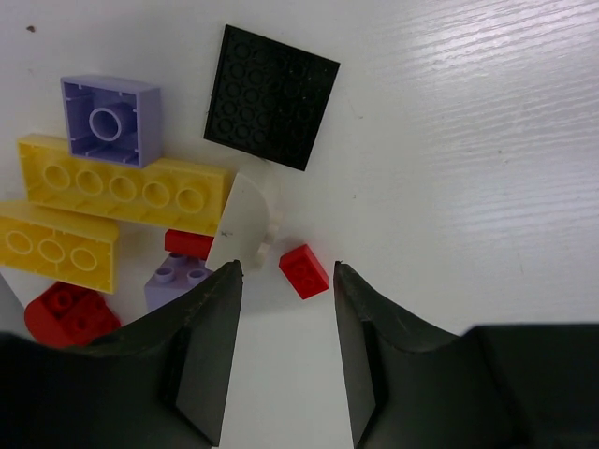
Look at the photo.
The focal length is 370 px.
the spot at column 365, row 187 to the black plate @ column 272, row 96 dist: 5.8cm
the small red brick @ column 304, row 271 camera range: 18.2cm
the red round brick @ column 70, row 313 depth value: 19.1cm
